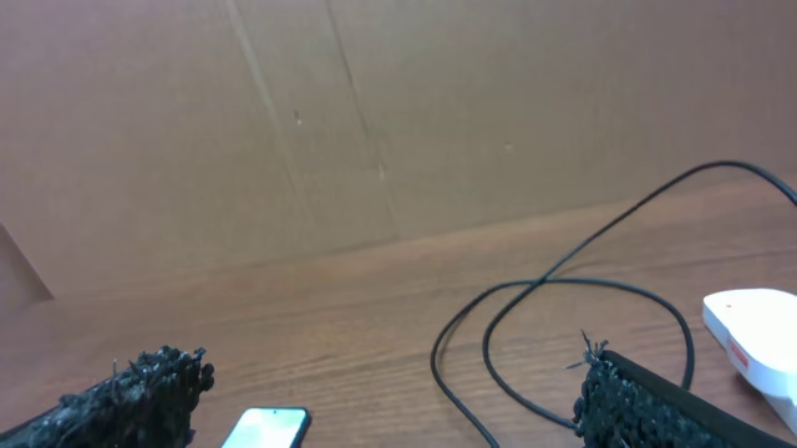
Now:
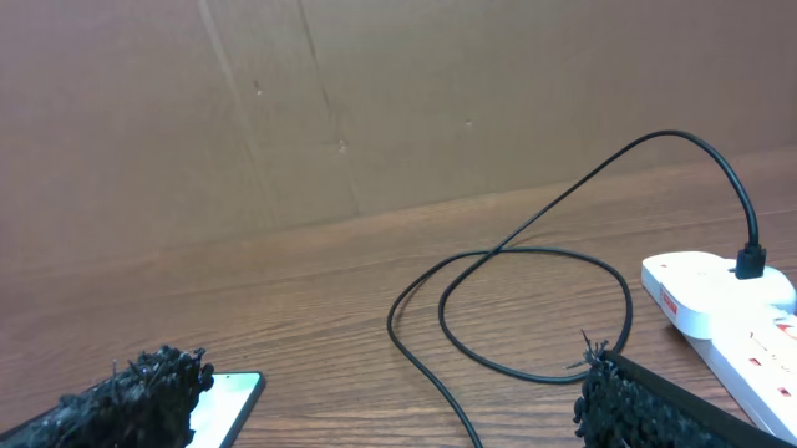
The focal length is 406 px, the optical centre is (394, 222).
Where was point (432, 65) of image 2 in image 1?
[470, 89]
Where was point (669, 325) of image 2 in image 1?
[737, 374]
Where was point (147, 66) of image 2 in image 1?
[195, 101]
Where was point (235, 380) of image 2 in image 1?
[282, 416]
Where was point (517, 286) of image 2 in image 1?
[565, 322]
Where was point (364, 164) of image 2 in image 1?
[403, 189]
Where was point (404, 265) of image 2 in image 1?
[445, 295]
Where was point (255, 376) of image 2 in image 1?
[301, 413]
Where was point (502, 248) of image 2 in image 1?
[548, 278]
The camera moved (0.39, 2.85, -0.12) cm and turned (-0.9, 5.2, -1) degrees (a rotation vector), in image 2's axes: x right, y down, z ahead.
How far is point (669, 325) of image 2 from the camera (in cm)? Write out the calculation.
Same point in image 1: (737, 374)
Lens distortion: small
Without the rotation = (737, 374) rotated by (0.9, -5.2, 1) degrees = (674, 362)
Disparity in y = 362 - 325 = 37 px
Pixels from centre = 362 - 222 = 140 px
Depth = (focal length × move down - pixels from centre × move ahead) / disparity = (406 × 2.85 - 140 × (-0.12)) / 37 = (1157.1 - (-16.8)) / 37 = 1173.9 / 37 = 31.7 cm
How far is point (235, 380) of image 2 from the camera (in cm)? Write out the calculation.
Same point in image 1: (282, 416)
Lens distortion: small
Without the rotation = (282, 416) rotated by (0.9, -5.2, 1) degrees = (239, 412)
Disparity in y = 412 - 380 = 32 px
Pixels from centre = 412 - 222 = 190 px
Depth = (focal length × move down - pixels from centre × move ahead) / disparity = (406 × 2.85 - 190 × (-0.12)) / 32 = (1157.1 - (-22.8)) / 32 = 1179.9 / 32 = 36.9 cm
